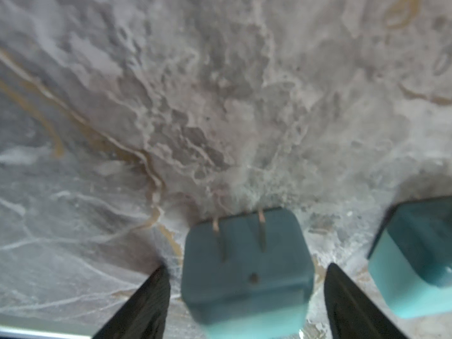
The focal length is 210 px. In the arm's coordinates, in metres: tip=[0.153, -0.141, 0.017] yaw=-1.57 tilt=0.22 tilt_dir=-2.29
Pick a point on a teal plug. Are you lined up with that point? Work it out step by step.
Teal plug: at (246, 271)
Going straight down, the gripper lands at: (244, 259)
Offset right in the image ≈ -0.002 m
Offset up in the image ≈ 0.026 m (measured in the arm's xy plane; from this camera angle, the point appears below the landing spot)
Image right, in the arm's axes = (cos(yaw), sin(yaw)) = (cos(-1.57), sin(-1.57)) = (0.001, -1.000)
Image up, in the arm's axes = (-sin(yaw), cos(yaw)) = (1.000, 0.001)
Move = offset right · image right + offset up · image up = -0.002 · (0.001, -1.000) + 0.026 · (1.000, 0.001) = (0.026, 0.002) m
Target = tip + move = (0.153, -0.141) + (0.026, 0.002) = (0.179, -0.139) m
Distance to move = √(0.026² + 0.002²) = 0.026 m
Lined up (within 0.02 m)? 0.026 ≥ 0.02, so no
